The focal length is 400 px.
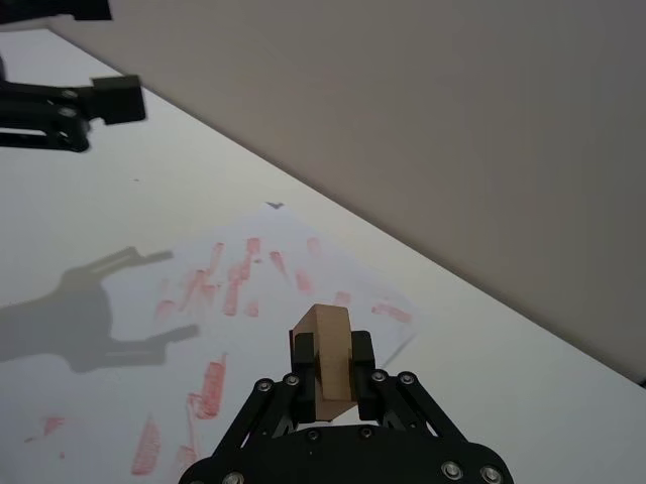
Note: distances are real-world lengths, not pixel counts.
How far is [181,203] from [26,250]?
5.17 inches

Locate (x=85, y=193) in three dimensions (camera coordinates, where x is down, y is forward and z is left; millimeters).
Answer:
(-46, 371, 226)

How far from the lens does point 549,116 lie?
1.082 ft

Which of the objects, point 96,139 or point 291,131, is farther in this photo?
point 291,131

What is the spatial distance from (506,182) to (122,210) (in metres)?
0.359

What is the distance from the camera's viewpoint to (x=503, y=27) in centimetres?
32.3

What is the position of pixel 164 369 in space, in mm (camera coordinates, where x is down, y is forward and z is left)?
(92, 284, 116)

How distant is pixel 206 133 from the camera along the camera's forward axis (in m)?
0.475

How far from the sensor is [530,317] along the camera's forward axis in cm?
40.9

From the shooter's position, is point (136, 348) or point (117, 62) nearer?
point (136, 348)

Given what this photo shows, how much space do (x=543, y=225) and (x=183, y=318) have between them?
32.9 centimetres

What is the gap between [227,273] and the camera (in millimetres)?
344

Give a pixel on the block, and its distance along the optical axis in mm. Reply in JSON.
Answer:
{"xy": [328, 359], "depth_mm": 161}

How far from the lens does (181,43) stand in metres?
0.517

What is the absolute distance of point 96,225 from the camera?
0.351 meters

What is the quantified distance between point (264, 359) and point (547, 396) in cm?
24.0

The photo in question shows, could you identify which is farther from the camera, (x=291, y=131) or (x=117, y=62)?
(x=117, y=62)

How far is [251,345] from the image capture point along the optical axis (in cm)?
30.7
